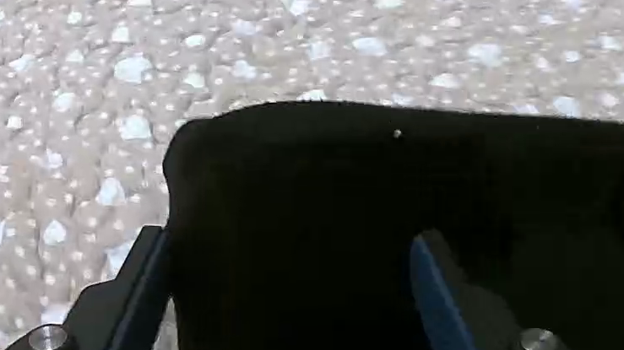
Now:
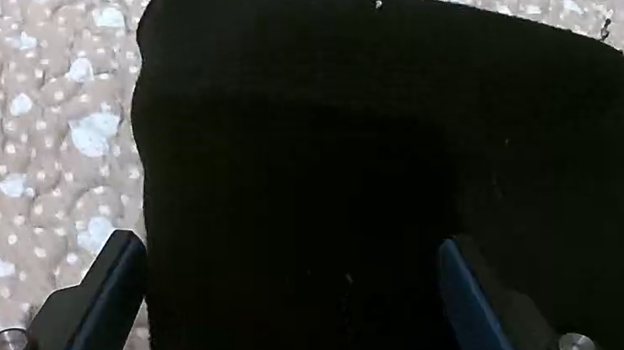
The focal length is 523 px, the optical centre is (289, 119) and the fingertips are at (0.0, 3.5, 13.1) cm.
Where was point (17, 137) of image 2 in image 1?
[55, 267]
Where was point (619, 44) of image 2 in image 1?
out of view
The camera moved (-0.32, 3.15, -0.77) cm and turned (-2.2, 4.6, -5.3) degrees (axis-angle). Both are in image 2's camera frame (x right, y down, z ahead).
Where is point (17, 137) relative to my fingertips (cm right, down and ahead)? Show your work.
In image 1: (55, 267)
Lens distortion: too large to triangulate
Estimated depth ≈ 16.8 cm
Right of the camera ≈ -9.7 cm
Down from the camera ≈ 0.6 cm
Offset = (right, down, depth) - fingertips = (-9.7, 0.6, 16.8) - (0.0, 3.5, 13.1) = (-9.7, -2.9, 3.7) cm
Between the fingers? no
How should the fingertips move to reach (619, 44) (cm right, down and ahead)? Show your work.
In image 1: out of view, so can't triangulate
Estimated depth ≈ 26.6 cm
Right of the camera ≈ 19.8 cm
Down from the camera ≈ -4.5 cm
Offset = (right, down, depth) - fingertips = (19.8, -4.5, 26.6) - (0.0, 3.5, 13.1) = (19.8, -8.0, 13.5) cm
Between the fingers? no
